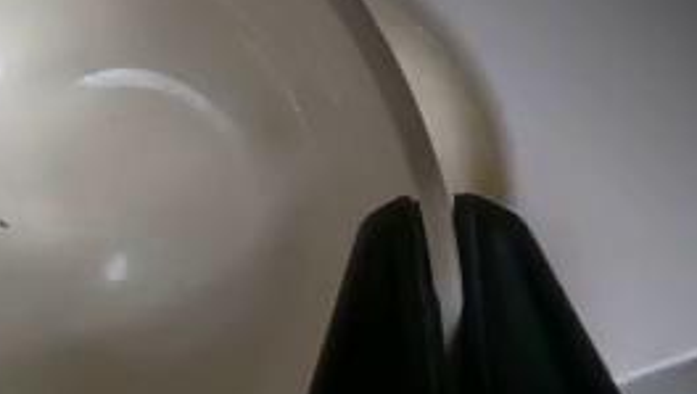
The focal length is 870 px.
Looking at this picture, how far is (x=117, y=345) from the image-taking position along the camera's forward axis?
0.608ft

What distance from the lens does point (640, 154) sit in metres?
0.21

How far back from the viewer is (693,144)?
0.679 feet

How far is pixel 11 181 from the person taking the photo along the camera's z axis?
190 millimetres

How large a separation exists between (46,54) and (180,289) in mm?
57

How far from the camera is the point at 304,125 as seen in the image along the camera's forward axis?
0.537ft

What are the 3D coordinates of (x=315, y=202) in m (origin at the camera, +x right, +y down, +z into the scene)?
(-0.006, 0.001, 0.167)

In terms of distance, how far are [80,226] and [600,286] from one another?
0.12 m

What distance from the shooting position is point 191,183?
0.597 feet

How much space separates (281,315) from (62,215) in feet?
0.18

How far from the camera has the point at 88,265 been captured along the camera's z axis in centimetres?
18.7

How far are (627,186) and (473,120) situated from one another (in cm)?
4.4

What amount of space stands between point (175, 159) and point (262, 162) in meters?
0.02

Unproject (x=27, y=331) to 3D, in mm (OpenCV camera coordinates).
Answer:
(-70, 30, 189)

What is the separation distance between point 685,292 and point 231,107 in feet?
0.37

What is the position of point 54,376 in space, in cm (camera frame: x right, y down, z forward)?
(-6.4, 3.9, 18.6)

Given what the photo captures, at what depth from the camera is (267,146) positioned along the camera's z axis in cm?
17.3

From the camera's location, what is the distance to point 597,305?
8.15 inches
